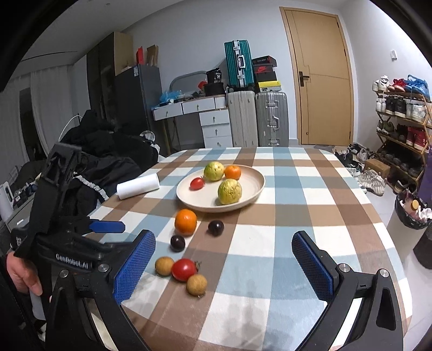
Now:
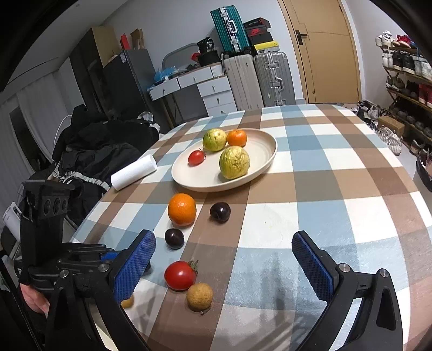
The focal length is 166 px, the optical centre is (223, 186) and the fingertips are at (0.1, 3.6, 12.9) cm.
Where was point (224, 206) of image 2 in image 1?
[220, 223]
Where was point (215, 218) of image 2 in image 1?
[211, 232]
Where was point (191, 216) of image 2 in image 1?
[193, 227]
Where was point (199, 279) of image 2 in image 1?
[198, 273]
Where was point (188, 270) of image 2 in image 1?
[192, 265]
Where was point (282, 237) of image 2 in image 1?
[263, 249]
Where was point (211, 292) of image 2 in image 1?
[206, 282]
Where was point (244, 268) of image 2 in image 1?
[232, 268]
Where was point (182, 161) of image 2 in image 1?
[185, 184]
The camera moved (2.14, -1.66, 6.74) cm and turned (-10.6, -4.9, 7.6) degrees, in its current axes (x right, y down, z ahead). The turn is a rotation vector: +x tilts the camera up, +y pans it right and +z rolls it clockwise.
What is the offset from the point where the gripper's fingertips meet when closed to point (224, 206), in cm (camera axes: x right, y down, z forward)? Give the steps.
In image 1: (220, 223)
Lens distortion: small
Without the rotation = (220, 223) rotated by (10.6, 4.9, -7.6) degrees = (237, 191)
Shift in y = 191 − 206 = -15 px
Pixels from centre = 191 − 186 = 5 px
Depth = (focal length × move down − pixels from centre × move ahead) ÷ shift = (166 × (-1.66) − 5 × 6.74) ÷ (-15) = (-275.56 − 33.7) ÷ (-15) = -309.26 ÷ (-15) = 20.6 cm
Right of the camera = (x − centre x) × depth ÷ focal length = (224 − 223) × 20.6 ÷ 166 = 0.1 cm
Down from the camera = (y − centre y) × depth ÷ focal length = (206 − 186) × 20.6 ÷ 166 = 2.5 cm
From the fingertips = (right, down, depth) − fingertips = (0.1, 2.5, 20.6) − (0.1, 3.6, 12.9) = (0.0, -1.1, 7.7) cm
Would the fingertips close on that exact spot? no
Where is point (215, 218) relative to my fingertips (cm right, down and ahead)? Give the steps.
In image 1: (211, 232)
Lens distortion: small
Without the rotation = (211, 232) rotated by (10.6, 4.9, -7.6) degrees = (229, 200)
Shift in y = 200 − 218 = -18 px
Pixels from centre = 200 − 186 = 14 px
Depth = (focal length × move down − pixels from centre × move ahead) ÷ shift = (166 × (-1.66) − 14 × 6.74) ÷ (-18) = (-275.56 − 94.36) ÷ (-18) = -369.92 ÷ (-18) = 20.6 cm
Right of the camera = (x − centre x) × depth ÷ focal length = (215 − 223) × 20.6 ÷ 166 = -1.0 cm
Down from the camera = (y − centre y) × depth ÷ focal length = (218 − 186) × 20.6 ÷ 166 = 4.0 cm
From the fingertips = (right, down, depth) − fingertips = (-1.0, 4.0, 20.6) − (0.1, 3.6, 12.9) = (-1.1, 0.4, 7.7) cm
Would the fingertips close on that exact spot? no
